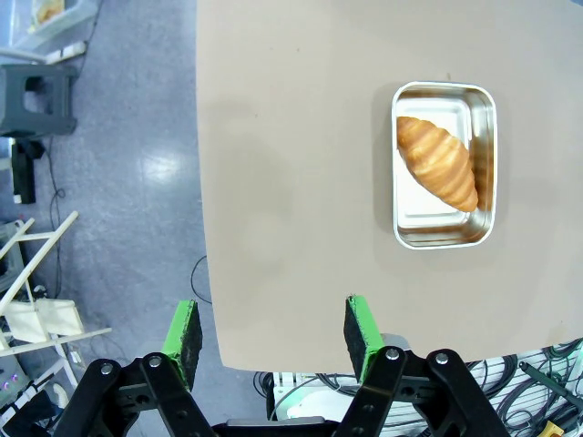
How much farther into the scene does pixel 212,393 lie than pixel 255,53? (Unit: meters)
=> ~1.247 m
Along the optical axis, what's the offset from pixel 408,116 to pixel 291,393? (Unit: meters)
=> ~0.242 m
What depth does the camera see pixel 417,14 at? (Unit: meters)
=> ~0.329 m
